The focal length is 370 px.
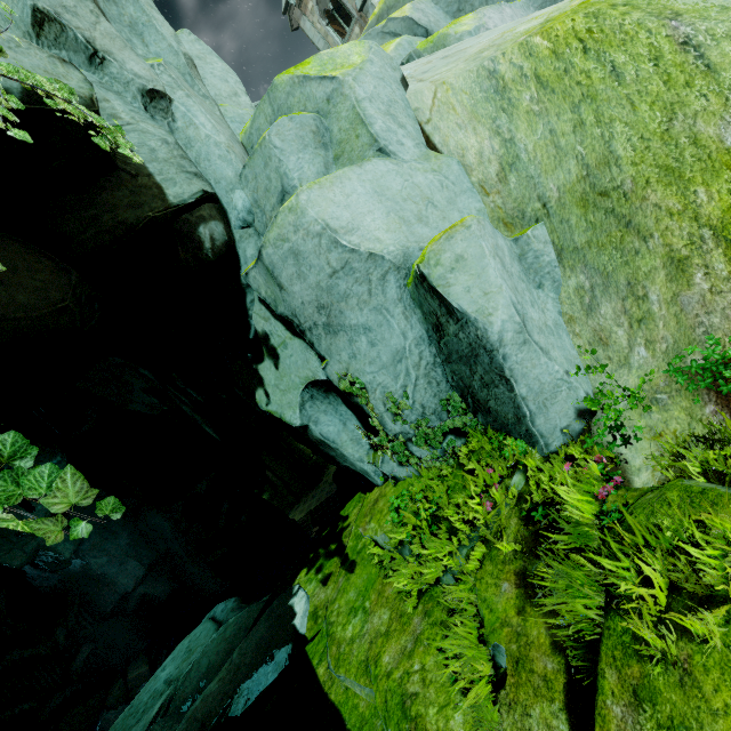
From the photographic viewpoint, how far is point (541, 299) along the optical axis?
464cm

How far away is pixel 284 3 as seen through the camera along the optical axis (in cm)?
2398

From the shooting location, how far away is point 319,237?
4.53 metres

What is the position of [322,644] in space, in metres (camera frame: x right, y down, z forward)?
(-0.73, 4.75, 6.22)

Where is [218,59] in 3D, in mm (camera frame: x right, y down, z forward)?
(-3123, -6501, 7777)

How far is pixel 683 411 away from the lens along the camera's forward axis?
365 centimetres

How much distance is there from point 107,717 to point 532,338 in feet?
75.0

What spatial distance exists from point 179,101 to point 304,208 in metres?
2.81

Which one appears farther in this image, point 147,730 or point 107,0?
point 147,730

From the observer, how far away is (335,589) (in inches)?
274

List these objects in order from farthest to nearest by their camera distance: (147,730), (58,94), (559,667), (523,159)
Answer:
(147,730)
(523,159)
(58,94)
(559,667)

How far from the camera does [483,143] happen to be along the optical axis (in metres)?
4.96

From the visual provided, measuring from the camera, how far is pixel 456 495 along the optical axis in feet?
15.2

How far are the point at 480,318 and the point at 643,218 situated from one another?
2022 mm

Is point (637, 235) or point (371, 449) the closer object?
point (637, 235)

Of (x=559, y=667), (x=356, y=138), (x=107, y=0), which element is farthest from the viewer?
(x=107, y=0)

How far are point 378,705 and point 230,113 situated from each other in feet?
30.6

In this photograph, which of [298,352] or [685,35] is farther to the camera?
[298,352]

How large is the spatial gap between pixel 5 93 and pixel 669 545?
227 inches

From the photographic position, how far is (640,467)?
12.5 feet

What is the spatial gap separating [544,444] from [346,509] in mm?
6829

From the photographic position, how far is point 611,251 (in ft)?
13.9

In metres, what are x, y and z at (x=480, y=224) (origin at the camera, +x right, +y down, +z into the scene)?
(1.30, -1.60, 4.14)
